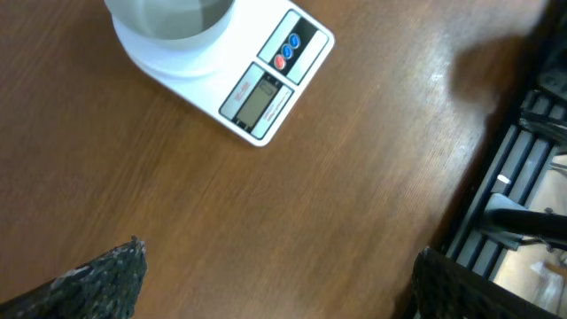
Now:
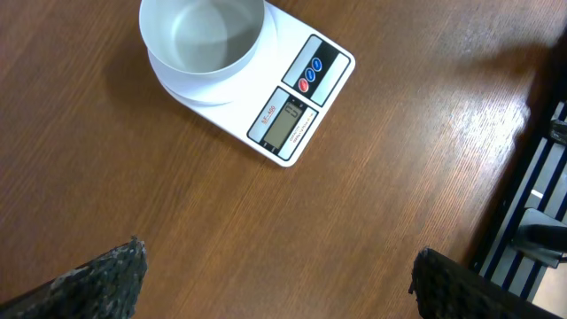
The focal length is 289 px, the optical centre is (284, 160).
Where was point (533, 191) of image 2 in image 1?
[500, 177]
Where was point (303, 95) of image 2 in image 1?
[279, 72]
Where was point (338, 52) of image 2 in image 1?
[317, 30]
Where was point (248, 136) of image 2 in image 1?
[220, 112]
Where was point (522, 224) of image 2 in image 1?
[487, 208]
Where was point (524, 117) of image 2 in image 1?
[495, 104]
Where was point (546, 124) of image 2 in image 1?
[515, 112]
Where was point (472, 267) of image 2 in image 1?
[440, 249]
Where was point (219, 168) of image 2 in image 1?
[189, 146]
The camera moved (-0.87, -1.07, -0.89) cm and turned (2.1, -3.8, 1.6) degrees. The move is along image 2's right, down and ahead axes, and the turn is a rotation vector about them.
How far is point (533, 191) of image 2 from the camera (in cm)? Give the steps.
Match in image 1: (500, 177)
Lens distortion: small
Corrected for the turn = (500, 177) rotated by (-2.1, 3.8, -1.6) degrees = (533, 182)
Disparity in y = 182 − 191 = -9 px, too small to triangulate
Depth ≈ 31.5 cm
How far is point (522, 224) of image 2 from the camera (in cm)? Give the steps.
Match in image 1: (487, 208)
Lens distortion: small
Corrected for the turn = (487, 208) rotated by (-2.1, 3.8, -1.6) degrees = (520, 215)
Disparity in y = 215 − 224 = -9 px, too small to triangulate
Depth ≈ 30.6 cm
